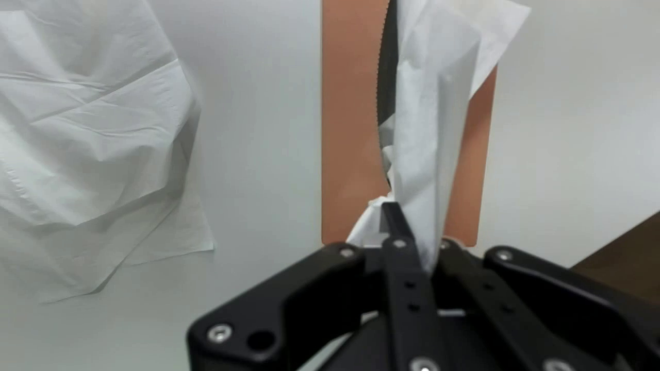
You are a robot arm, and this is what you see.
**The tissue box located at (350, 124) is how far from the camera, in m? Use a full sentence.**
The distance from the camera to the tissue box located at (350, 124) is 0.256 metres.

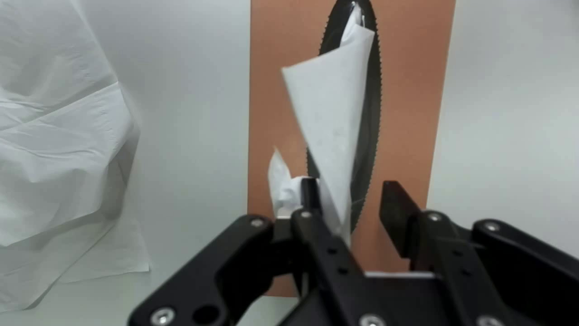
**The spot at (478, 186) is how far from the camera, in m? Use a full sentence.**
The distance from the camera to the spot at (478, 186) is 0.338 metres.

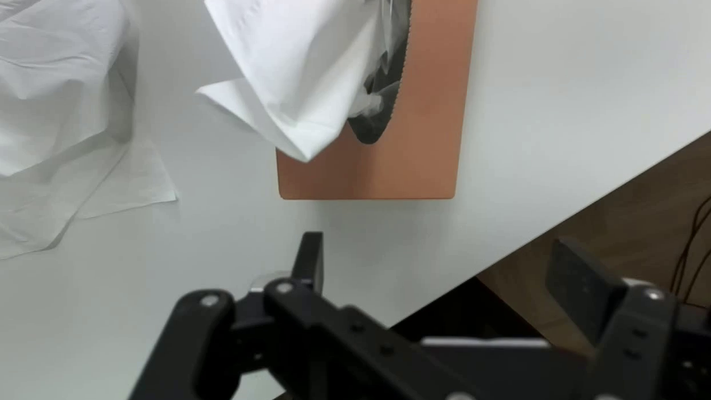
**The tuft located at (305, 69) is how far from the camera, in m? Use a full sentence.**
The distance from the camera to the tuft located at (305, 69) is 0.165 metres.

